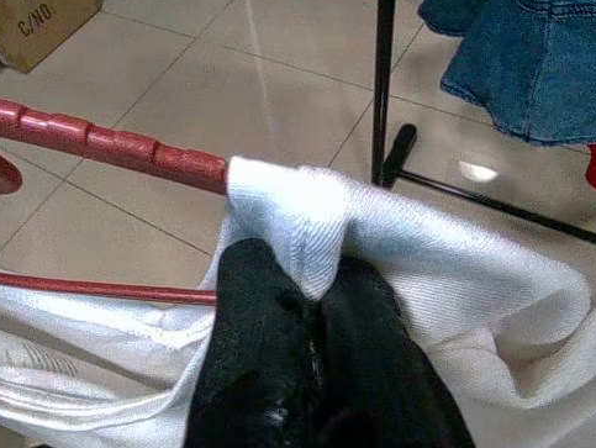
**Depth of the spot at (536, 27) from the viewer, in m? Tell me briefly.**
From where the picture was taken, the spot at (536, 27) is about 0.422 meters away.

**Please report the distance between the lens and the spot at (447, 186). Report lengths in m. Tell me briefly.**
Along the camera's viewing axis, the spot at (447, 186) is 0.984 meters out.

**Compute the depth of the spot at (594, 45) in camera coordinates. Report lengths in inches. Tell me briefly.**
The spot at (594, 45) has a depth from the camera of 16.2 inches.

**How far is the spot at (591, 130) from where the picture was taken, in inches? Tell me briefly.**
From where the picture was taken, the spot at (591, 130) is about 18.1 inches away.

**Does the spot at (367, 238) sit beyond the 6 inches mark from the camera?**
No

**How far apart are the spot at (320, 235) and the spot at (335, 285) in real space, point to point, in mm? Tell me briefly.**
The estimated distance from the spot at (335, 285) to the spot at (320, 235) is 8 millimeters.

